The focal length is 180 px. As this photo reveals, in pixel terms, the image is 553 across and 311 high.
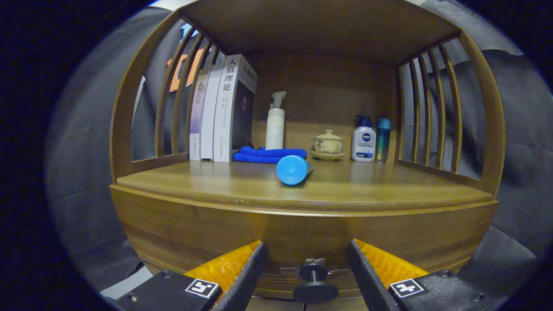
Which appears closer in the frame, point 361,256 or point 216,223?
point 361,256

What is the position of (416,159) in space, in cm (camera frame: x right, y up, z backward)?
(32.8, -0.2, -32.4)

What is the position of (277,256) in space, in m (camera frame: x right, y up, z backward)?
(-0.003, -0.099, -0.129)

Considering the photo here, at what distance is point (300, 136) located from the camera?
1.538ft

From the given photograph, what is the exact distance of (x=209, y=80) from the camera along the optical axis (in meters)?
0.338

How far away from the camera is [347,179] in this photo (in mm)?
206

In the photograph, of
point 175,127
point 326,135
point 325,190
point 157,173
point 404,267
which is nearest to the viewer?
point 404,267

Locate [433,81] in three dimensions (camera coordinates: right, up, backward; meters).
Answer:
(0.343, 0.220, -0.250)

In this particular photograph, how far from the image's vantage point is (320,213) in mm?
123

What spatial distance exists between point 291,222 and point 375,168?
262 mm

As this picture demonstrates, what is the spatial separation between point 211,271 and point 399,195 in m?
0.175

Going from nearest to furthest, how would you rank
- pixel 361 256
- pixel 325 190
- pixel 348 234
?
pixel 361 256
pixel 348 234
pixel 325 190

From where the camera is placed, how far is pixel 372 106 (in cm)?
42.9

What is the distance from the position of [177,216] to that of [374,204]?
179mm

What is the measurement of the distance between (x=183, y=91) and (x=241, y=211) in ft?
1.085

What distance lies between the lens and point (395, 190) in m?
0.152

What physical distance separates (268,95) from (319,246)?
45.1 centimetres

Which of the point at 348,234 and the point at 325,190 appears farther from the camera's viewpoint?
the point at 325,190

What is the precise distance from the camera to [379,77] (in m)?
0.415

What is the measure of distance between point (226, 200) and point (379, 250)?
0.429 ft

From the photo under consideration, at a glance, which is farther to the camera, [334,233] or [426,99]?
[426,99]

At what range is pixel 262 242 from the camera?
0.423 feet

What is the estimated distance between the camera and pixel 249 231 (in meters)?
0.131
